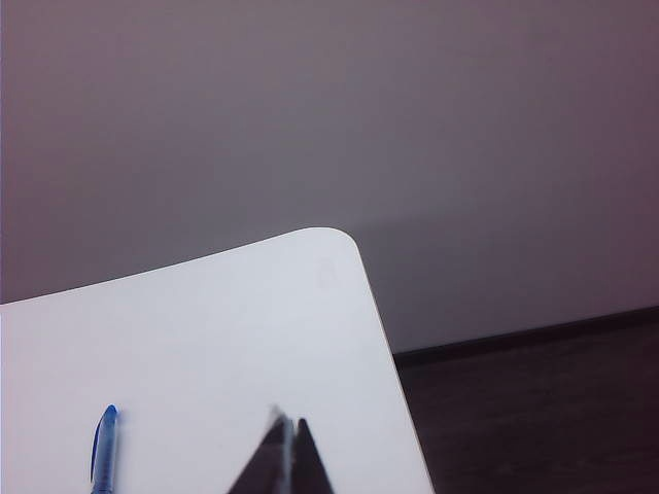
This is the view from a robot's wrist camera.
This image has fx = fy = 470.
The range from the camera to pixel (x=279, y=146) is 722 mm.
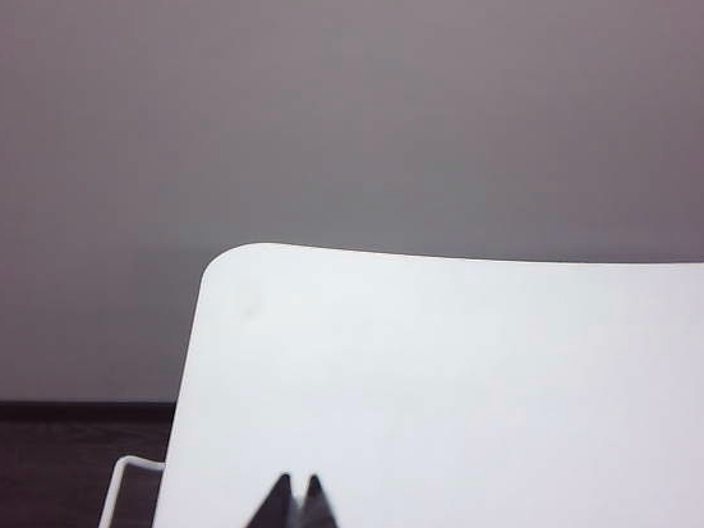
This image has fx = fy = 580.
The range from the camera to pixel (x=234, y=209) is 839 mm.
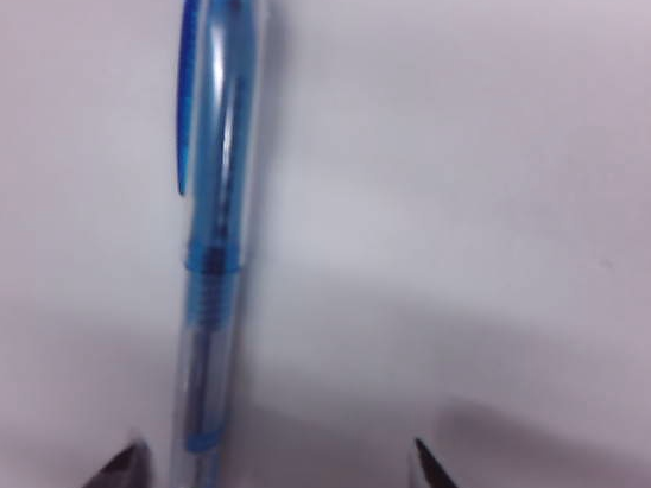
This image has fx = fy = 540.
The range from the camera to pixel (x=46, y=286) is 122 mm.
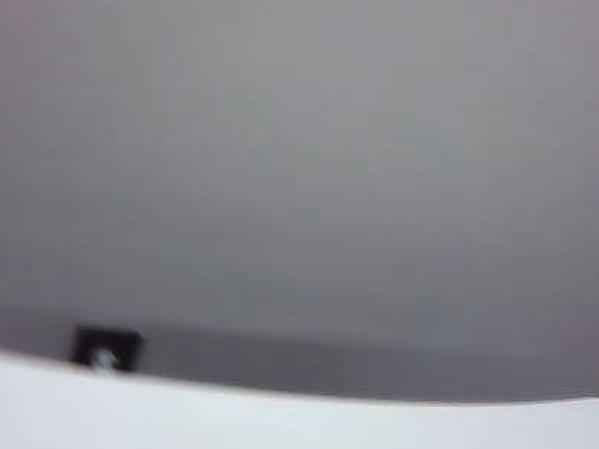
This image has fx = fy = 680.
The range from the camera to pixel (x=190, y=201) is 820 mm.
